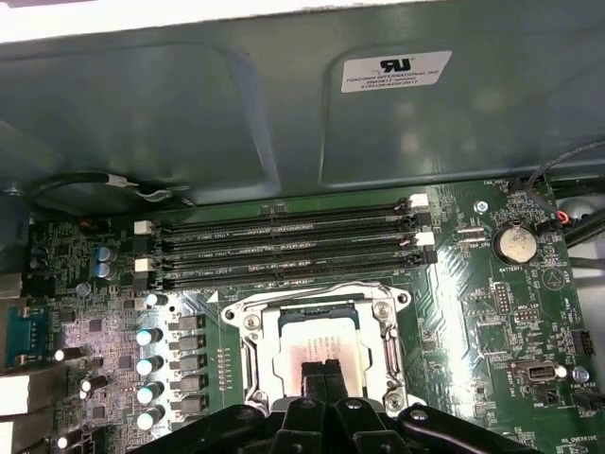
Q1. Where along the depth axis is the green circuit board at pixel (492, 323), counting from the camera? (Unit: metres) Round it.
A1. 0.20 m

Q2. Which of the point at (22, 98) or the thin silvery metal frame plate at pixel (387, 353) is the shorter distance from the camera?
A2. the point at (22, 98)

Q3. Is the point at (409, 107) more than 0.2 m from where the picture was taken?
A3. no

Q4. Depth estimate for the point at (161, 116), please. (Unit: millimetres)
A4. 127 mm

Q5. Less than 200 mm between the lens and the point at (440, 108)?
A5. yes

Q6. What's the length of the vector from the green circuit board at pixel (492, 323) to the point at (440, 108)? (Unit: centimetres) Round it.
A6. 13 cm

